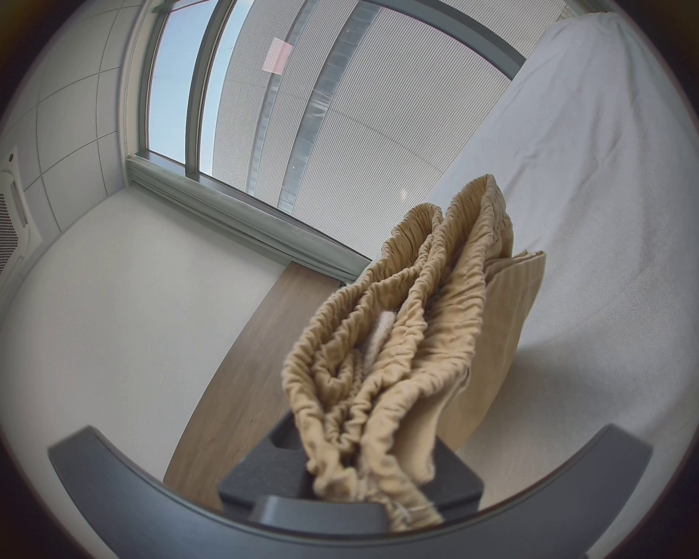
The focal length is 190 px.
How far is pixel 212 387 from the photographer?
685 millimetres

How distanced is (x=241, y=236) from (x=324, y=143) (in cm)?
84.1

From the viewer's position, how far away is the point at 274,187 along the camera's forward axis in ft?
3.72

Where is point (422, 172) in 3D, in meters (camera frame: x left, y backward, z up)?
(-0.377, -0.854, 0.548)

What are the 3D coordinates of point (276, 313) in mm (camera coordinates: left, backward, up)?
(423, -1055, -195)

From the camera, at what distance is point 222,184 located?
1.21 meters

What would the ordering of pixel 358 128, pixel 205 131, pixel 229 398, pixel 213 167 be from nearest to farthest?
1. pixel 229 398
2. pixel 358 128
3. pixel 205 131
4. pixel 213 167

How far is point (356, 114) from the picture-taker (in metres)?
0.75

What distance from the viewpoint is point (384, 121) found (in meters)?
0.74

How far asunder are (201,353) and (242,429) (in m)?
0.43

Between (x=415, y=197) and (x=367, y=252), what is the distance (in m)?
0.47

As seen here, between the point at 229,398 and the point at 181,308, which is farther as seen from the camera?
the point at 181,308

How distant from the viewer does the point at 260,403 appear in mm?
728

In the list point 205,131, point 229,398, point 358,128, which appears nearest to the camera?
point 229,398

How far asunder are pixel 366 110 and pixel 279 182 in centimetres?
68.4

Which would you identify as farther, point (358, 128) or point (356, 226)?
point (356, 226)

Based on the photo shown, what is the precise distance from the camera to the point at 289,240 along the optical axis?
116.6 cm

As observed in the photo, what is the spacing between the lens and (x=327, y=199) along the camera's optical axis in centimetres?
109.8

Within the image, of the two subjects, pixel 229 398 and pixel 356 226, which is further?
pixel 356 226

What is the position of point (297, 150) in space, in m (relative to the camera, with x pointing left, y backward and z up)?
(0.293, -0.942, 0.744)

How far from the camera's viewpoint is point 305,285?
1252mm

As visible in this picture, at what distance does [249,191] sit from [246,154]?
0.889 ft

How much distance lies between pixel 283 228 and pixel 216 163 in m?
0.80
